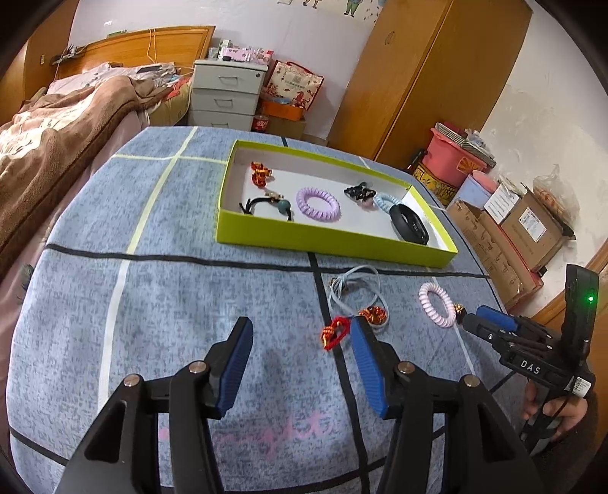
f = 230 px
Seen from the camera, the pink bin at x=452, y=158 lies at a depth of 82.5 centimeters.
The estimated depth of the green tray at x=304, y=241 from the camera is 19.5 centimeters.
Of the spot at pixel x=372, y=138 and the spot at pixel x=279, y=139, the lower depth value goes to the spot at pixel x=279, y=139.
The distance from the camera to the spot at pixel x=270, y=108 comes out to 126.6 centimeters.
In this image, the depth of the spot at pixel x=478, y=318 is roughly 17.7 centimeters.
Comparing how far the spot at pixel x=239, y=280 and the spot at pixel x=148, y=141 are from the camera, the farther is the spot at pixel x=148, y=141.
